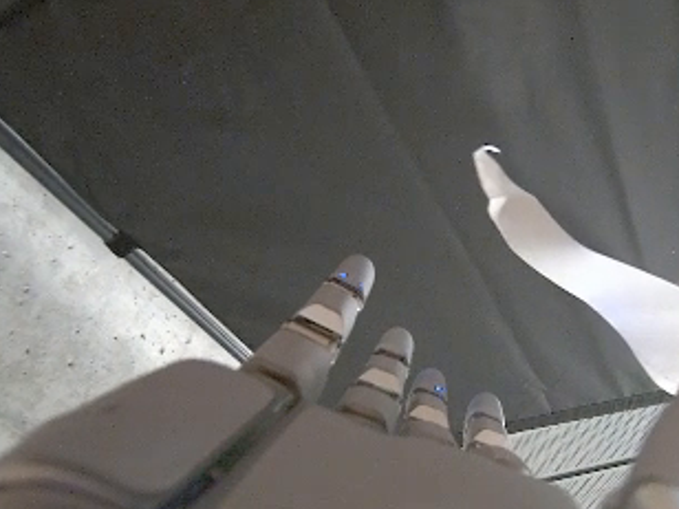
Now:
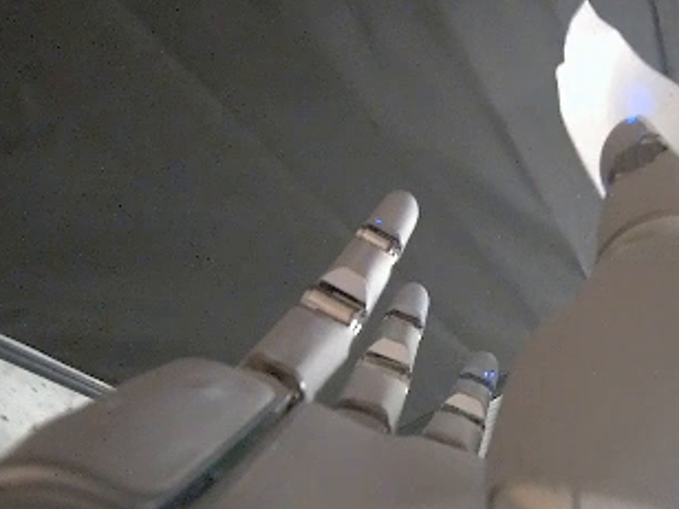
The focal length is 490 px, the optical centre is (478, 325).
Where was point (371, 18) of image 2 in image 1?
[536, 82]
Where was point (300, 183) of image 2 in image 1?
[437, 202]
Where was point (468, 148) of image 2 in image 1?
[587, 203]
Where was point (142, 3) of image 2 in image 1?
[359, 38]
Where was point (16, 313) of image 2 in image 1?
[179, 254]
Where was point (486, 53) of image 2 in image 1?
[625, 129]
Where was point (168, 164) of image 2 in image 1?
[337, 163]
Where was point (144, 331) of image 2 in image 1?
[271, 292]
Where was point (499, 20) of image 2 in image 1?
[644, 104]
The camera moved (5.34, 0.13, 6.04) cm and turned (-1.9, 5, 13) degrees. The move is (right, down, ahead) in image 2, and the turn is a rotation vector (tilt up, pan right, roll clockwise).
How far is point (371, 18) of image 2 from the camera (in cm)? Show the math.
Same point in image 1: (536, 82)
Lens distortion: small, but non-square pixels can throw off triangulation
Estimated depth ≈ 41.9 cm
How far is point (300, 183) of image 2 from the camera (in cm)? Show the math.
Same point in image 1: (437, 202)
Lens distortion: small, but non-square pixels can throw off triangulation
Estimated depth ≈ 50.8 cm
